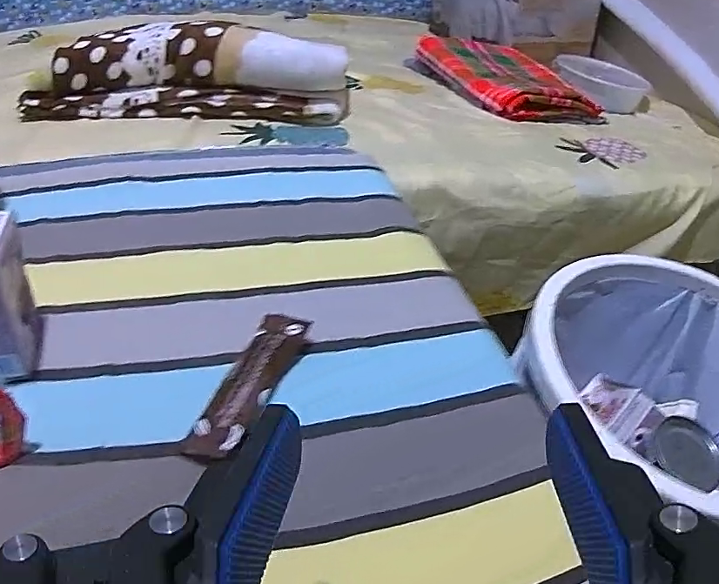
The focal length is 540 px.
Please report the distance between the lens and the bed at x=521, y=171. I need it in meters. 0.680
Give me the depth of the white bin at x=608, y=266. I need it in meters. 0.365
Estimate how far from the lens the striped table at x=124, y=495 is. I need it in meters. 0.194
